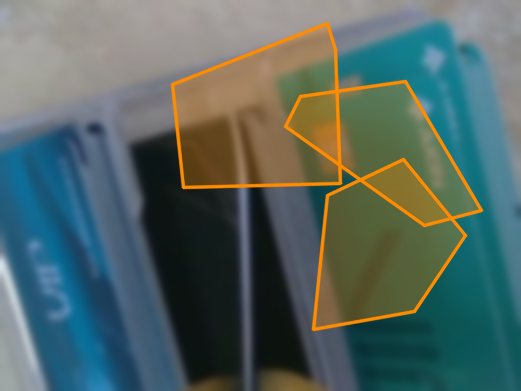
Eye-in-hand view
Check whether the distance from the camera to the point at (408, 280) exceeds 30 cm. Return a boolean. false
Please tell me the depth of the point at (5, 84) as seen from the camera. 17.2 cm
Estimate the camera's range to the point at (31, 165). 13.9 cm
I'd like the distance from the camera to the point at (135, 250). 13.0 cm
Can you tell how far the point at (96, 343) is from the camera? 14.0 cm
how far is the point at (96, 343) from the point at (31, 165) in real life 4.4 cm
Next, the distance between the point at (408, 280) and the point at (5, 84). 12.3 cm
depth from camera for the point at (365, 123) 12.6 cm
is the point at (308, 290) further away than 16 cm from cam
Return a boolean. false
